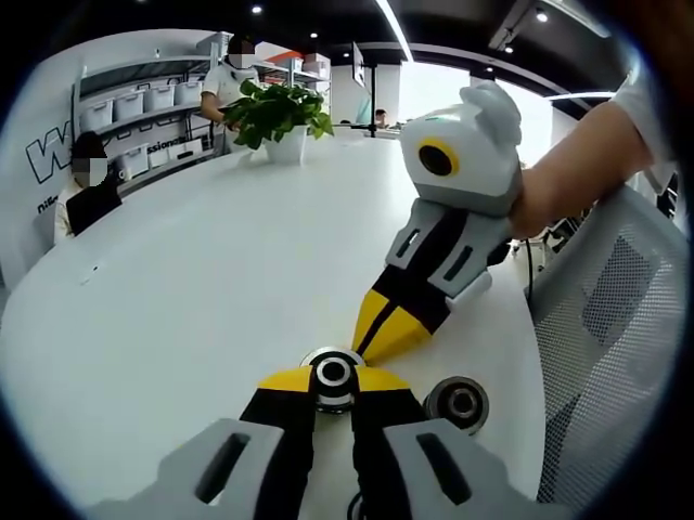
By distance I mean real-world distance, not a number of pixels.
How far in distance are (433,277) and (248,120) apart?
0.720m

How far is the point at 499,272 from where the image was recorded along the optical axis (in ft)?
0.769

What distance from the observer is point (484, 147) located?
96 millimetres

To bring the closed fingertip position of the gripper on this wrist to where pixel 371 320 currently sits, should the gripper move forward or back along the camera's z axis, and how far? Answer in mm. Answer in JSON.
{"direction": "forward", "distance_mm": 30}

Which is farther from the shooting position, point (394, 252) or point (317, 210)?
point (317, 210)

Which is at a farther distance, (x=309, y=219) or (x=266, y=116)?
(x=266, y=116)

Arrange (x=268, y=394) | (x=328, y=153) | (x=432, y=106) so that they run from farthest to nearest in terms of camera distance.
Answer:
(x=432, y=106)
(x=328, y=153)
(x=268, y=394)

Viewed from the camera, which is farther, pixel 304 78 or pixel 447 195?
pixel 304 78

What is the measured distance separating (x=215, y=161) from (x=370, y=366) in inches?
43.85

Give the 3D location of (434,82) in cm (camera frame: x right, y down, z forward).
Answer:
(201.6, -399.5, 360.1)

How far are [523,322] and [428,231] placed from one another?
0.467ft

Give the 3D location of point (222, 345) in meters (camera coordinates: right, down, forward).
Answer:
(-0.094, 0.064, 0.155)

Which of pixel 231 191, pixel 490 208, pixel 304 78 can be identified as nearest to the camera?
pixel 490 208

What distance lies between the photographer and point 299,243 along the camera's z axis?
10.89 inches

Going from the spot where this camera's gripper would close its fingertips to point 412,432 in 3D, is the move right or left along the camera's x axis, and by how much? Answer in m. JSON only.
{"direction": "right", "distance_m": 0.019}

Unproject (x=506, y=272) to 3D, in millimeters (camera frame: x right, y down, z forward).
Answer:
(204, 11, 234)

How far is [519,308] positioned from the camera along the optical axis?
0.185 m

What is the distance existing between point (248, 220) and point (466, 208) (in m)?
0.303

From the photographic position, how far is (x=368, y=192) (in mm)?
436

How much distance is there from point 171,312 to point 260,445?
18.9cm

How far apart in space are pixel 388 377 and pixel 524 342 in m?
0.152

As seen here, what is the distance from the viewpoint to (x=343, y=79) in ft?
13.421

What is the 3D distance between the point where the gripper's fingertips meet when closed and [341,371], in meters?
0.011

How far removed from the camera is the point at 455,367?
0.464ft

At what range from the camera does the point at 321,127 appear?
623 mm

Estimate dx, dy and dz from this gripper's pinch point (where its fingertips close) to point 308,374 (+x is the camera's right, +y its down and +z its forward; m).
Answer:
(-0.020, -0.005, -0.015)

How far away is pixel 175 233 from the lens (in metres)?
0.307
